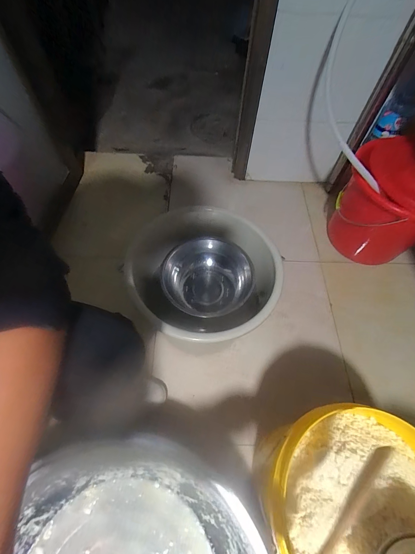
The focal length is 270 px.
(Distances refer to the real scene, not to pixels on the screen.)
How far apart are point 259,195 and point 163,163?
484 millimetres

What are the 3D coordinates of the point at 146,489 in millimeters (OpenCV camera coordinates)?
(-152, 528, 669)

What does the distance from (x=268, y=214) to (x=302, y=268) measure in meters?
0.364

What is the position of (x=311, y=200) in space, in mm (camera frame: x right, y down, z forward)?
(446, -329, 1154)

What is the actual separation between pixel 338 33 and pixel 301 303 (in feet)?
2.426

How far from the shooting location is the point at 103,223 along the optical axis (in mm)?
1116

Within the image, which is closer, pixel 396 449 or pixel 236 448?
pixel 396 449

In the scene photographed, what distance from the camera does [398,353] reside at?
862 mm

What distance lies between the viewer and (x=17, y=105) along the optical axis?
2.589 ft

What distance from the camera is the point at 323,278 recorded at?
978mm

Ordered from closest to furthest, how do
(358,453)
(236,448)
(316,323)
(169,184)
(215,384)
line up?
(358,453)
(236,448)
(215,384)
(316,323)
(169,184)

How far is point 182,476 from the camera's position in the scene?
2.072 feet

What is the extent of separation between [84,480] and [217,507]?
330 mm

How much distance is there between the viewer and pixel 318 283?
97.4 cm

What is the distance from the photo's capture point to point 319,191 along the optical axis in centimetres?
115.2

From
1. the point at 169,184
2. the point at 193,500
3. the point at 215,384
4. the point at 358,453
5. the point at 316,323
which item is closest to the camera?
the point at 358,453

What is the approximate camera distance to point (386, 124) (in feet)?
2.978

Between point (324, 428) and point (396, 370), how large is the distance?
52.1cm

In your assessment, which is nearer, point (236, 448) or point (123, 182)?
point (236, 448)

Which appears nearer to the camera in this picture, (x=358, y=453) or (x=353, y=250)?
(x=358, y=453)

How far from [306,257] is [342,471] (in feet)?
2.953

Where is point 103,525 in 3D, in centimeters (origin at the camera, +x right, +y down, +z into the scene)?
(-24.7, 58.7, 63.6)

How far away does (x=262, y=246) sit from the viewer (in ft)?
2.405
